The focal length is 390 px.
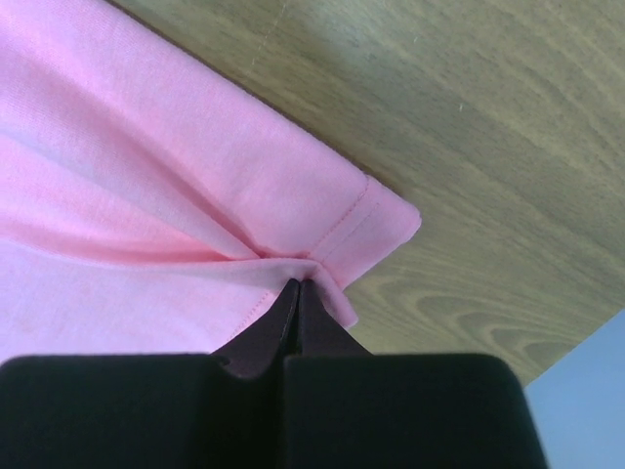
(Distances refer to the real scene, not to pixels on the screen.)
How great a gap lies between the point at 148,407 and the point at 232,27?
105 millimetres

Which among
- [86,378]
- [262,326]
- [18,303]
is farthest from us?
[18,303]

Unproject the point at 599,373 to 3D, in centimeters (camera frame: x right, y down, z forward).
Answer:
(15.0, 7.2, 20.1)

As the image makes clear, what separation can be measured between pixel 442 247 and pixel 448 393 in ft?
0.440

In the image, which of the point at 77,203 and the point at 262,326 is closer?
the point at 262,326

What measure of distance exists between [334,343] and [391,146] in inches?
2.96

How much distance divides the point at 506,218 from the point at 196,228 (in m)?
0.120

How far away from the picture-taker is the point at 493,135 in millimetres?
135

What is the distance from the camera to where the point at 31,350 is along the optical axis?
159mm

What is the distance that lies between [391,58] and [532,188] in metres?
0.078

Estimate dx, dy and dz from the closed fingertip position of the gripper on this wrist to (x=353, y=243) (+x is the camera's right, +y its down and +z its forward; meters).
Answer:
(0.020, -0.017, -0.003)

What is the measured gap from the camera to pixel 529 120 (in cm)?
13.4

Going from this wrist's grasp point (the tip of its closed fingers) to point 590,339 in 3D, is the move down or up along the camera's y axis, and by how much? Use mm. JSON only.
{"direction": "down", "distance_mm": 36}

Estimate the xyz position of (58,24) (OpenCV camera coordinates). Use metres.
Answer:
(-0.067, -0.056, 0.100)

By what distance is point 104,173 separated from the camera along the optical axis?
11.9 centimetres

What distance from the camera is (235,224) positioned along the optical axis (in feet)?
0.451

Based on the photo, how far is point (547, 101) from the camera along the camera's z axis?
13.1 cm

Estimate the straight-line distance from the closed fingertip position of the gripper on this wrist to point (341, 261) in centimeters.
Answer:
1.8

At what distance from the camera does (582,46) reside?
0.122 meters

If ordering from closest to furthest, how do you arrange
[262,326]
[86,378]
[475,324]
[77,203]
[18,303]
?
[86,378], [262,326], [77,203], [18,303], [475,324]

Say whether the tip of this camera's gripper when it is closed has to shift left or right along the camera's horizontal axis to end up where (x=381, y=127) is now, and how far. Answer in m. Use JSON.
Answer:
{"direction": "right", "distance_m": 0.027}

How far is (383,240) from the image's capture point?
14.6cm

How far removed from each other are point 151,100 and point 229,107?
0.074 feet

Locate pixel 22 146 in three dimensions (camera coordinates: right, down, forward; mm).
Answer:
(-87, -27, 114)

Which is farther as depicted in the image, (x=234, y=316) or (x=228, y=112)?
(x=234, y=316)

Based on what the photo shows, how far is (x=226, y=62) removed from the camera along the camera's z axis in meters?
0.111

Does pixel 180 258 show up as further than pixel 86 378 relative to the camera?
Yes
